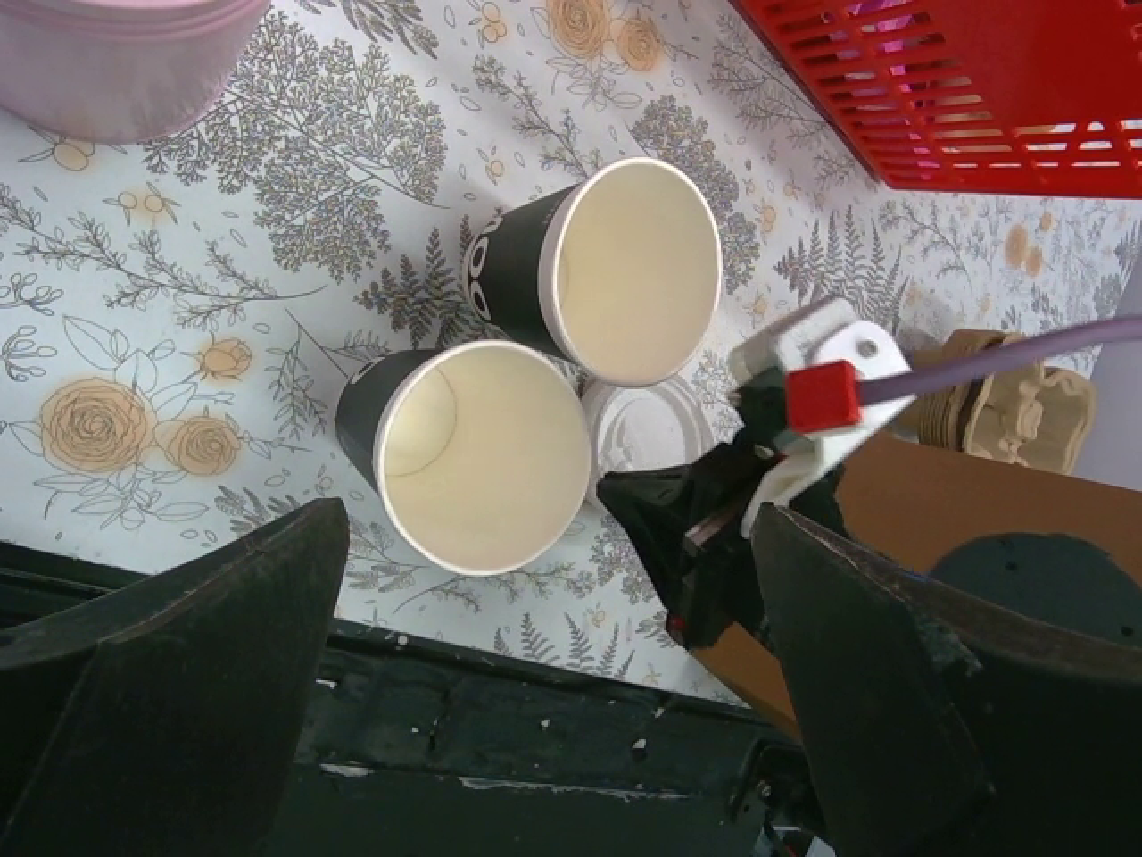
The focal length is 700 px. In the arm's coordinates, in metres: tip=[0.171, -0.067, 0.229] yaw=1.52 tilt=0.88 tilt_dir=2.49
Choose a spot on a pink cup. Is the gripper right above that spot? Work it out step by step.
Pink cup: at (93, 70)
Spot straight below the gripper: (377, 439)
Offset right in the picture ≈ -0.070 m
Offset up in the picture ≈ 0.105 m
Picture right, in the arm's axes = (cos(yaw), sin(yaw)) = (cos(1.52), sin(1.52)) = (0.051, 0.999)
Picture up, in the arm's axes = (-sin(yaw), cos(yaw)) = (-0.999, 0.051)
Move = offset right × picture right + offset up × picture up = -0.070 × (0.051, 0.999) + 0.105 × (-0.999, 0.051) = (-0.108, -0.065) m
New position = tip + move = (0.171, -0.067) + (-0.108, -0.065) = (0.063, -0.132) m
Distance to move = √((-0.108)² + (-0.065)²) = 0.126 m
Lined up (within 0.02 m)? 0.126 ≥ 0.02, so no
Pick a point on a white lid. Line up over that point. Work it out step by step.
White lid: at (645, 427)
Spot straight below the gripper: (377, 439)
Offset right in the picture ≈ 0.192 m
Offset up in the picture ≈ -0.026 m
Picture right, in the arm's axes = (cos(yaw), sin(yaw)) = (cos(1.52), sin(1.52)) = (0.051, 0.999)
Picture up, in the arm's axes = (-sin(yaw), cos(yaw)) = (-0.999, 0.051)
Move = offset right × picture right + offset up × picture up = 0.192 × (0.051, 0.999) + (-0.026) × (-0.999, 0.051) = (0.036, 0.190) m
New position = tip + move = (0.171, -0.067) + (0.036, 0.190) = (0.207, 0.123) m
Distance to move = √(0.036² + 0.190²) = 0.193 m
Lined up before moving (within 0.02 m)? 0.193 ≥ 0.02, so no
